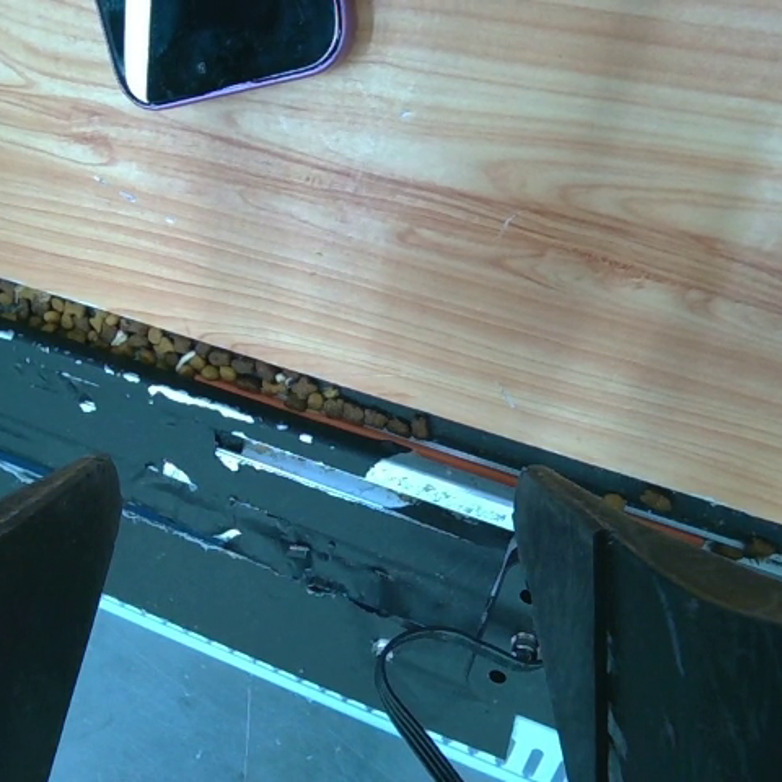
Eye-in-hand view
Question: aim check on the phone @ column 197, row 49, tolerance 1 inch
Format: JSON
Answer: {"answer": false}

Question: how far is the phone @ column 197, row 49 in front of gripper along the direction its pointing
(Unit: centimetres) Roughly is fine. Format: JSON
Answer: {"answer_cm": 11}

